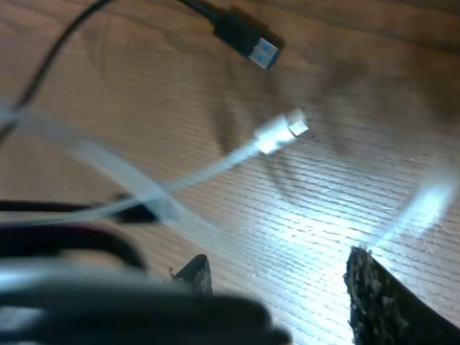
> For the TCP to reach the small white connector, what translation is needed in the TCP frame (centimetres)? Round it.
Right by 0 centimetres, up by 2 centimetres, forward by 10 centimetres
